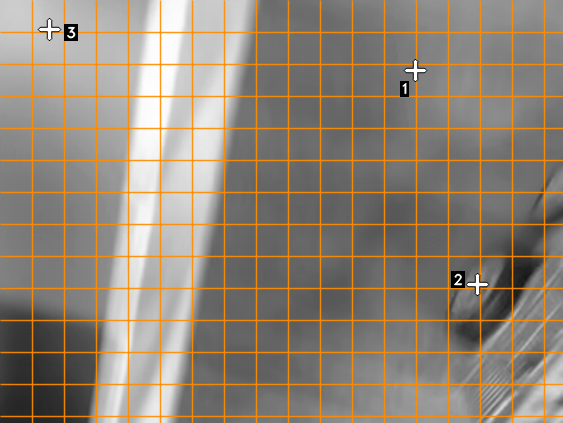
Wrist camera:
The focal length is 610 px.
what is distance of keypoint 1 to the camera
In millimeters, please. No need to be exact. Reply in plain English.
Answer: Its depth is about 204 millimeters.
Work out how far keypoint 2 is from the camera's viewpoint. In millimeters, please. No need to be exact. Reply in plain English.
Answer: Estimated at 195 millimeters.
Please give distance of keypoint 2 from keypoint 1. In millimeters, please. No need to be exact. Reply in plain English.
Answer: Somewhere around 73 millimeters.
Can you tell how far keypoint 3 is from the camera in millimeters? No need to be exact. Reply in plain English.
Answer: 211 millimeters or so.
